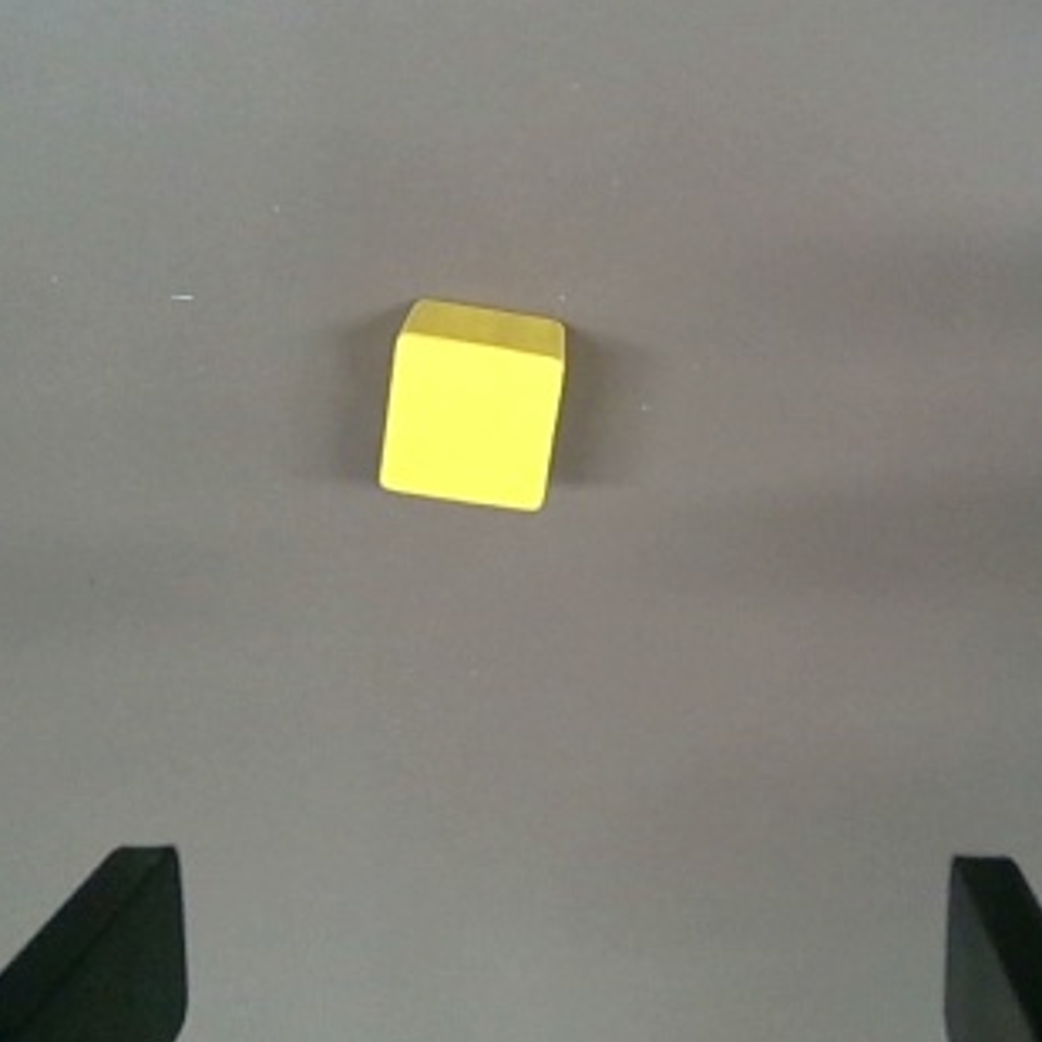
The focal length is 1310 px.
### Please report the distance between the lens and the small bright yellow block.
Approx. 37.9 cm.

### I'm wondering whether the small bright yellow block is less wide than 10 cm.
Yep.

